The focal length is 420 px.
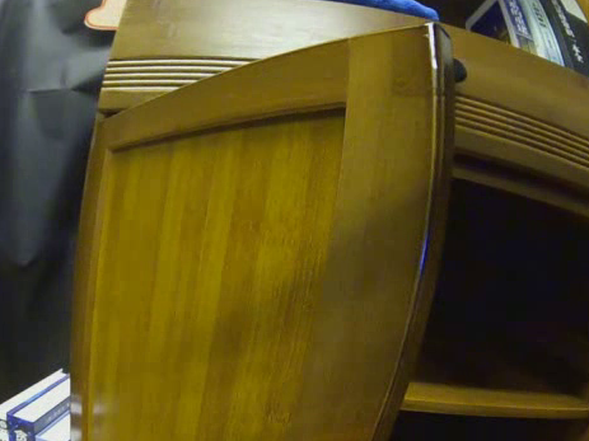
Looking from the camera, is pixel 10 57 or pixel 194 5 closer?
pixel 194 5

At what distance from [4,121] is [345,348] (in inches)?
28.39

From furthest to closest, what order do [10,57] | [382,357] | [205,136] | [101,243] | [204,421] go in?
1. [10,57]
2. [101,243]
3. [205,136]
4. [204,421]
5. [382,357]

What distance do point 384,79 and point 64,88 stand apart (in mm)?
684

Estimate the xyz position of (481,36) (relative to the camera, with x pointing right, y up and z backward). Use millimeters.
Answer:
(177, 194, -305)

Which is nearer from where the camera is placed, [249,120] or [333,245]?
[333,245]

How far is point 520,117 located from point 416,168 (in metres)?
0.241

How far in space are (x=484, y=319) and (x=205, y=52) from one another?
59.3 cm

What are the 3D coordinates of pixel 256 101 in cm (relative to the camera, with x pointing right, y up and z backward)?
(-1.6, 6.5, -18.8)

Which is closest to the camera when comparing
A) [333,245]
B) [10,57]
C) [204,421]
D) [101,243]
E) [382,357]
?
[382,357]

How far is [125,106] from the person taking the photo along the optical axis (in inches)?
11.83

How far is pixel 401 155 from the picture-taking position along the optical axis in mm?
139

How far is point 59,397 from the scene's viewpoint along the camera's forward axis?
361 mm

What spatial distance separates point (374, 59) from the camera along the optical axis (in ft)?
0.479

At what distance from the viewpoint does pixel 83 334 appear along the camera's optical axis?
0.273 meters

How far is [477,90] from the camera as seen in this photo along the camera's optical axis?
11.87 inches

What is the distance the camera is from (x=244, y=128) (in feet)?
0.647

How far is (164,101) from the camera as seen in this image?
0.236 meters

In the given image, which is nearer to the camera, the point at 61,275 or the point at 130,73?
the point at 130,73

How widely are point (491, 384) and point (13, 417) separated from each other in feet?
1.645

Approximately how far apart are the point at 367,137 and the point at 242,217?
0.250 feet

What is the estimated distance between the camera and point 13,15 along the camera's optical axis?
0.579 meters

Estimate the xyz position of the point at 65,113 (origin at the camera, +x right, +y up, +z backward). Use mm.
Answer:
(-385, 235, -619)
